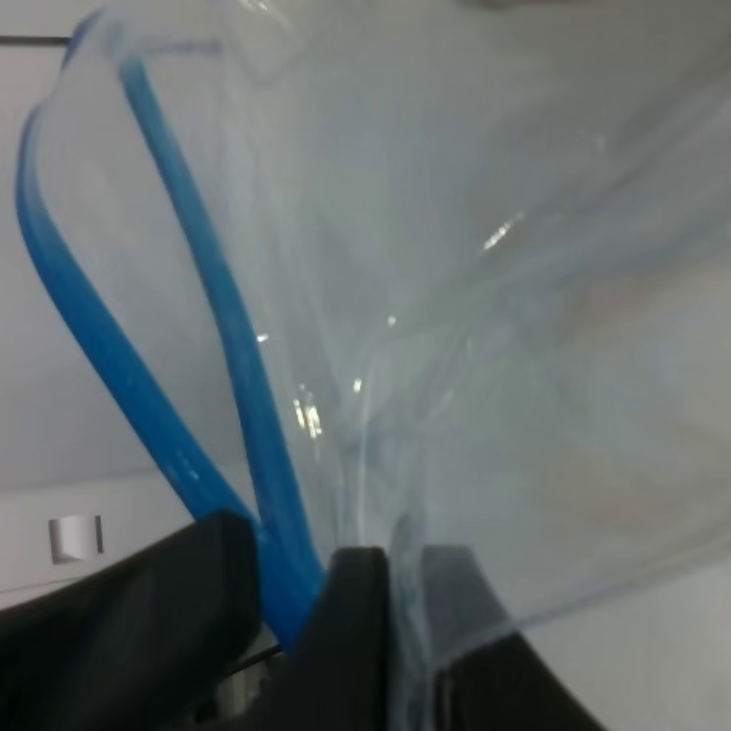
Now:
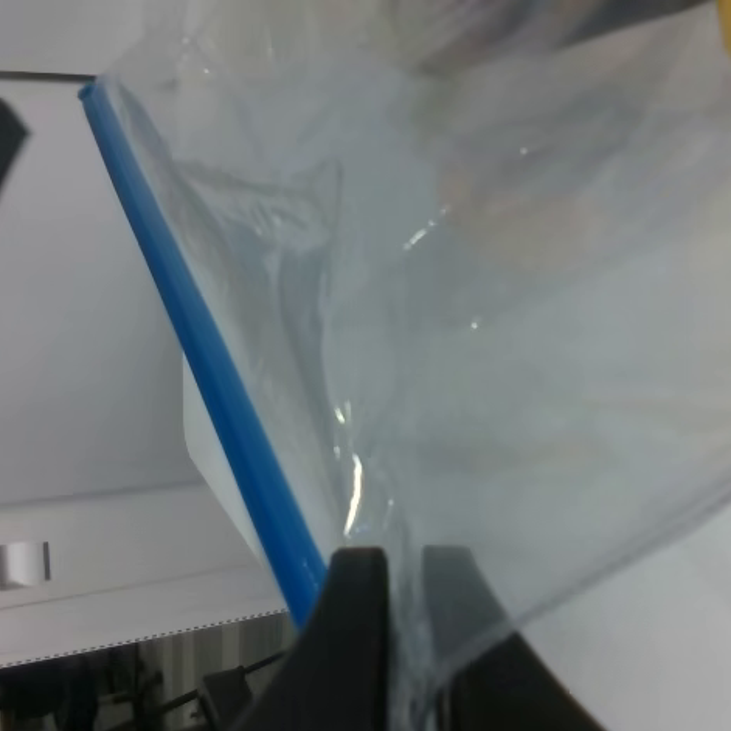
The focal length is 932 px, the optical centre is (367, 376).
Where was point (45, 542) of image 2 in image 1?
[97, 516]
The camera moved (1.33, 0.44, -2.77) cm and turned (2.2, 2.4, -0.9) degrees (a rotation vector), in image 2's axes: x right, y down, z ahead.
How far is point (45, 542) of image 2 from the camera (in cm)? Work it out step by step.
Match in image 1: (97, 516)
Lens distortion: small
Corrected for the turn = (97, 516) rotated by (-2.2, -2.4, 0.9) degrees = (50, 550)
Disparity in y = 550 - 542 = 8 px, too small to triangulate
Depth by eye ~ 97.1 cm
